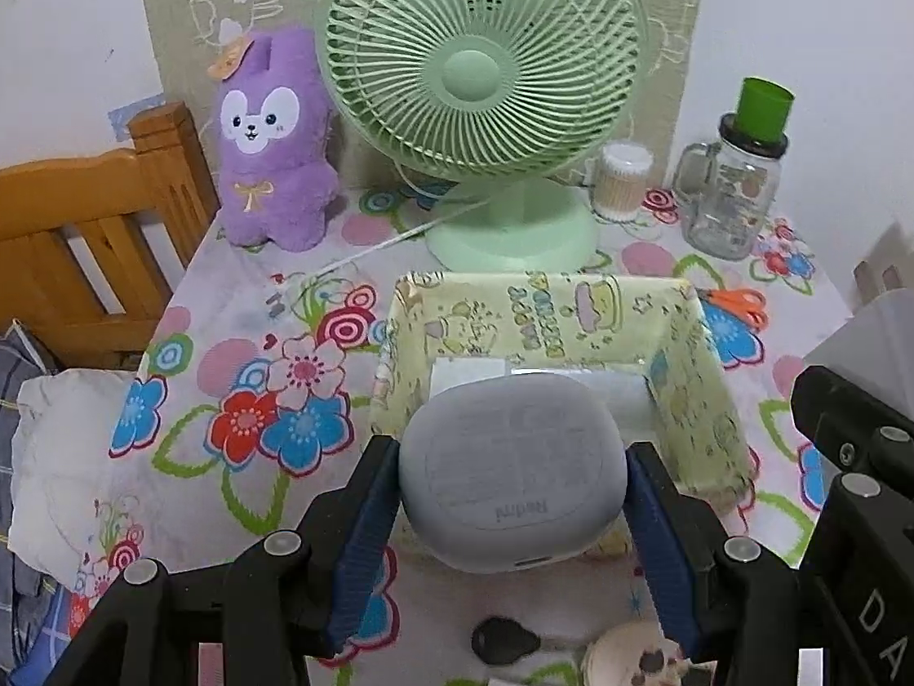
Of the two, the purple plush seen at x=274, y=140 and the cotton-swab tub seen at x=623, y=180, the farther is the cotton-swab tub.
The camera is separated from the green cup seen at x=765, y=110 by 38.4 cm.
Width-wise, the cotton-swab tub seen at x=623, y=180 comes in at 6.0 cm.
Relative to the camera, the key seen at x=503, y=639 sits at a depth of 24.9 cm.
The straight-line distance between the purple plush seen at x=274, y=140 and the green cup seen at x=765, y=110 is 45.3 cm.
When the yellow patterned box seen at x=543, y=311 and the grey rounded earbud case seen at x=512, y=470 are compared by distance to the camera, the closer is the grey rounded earbud case.
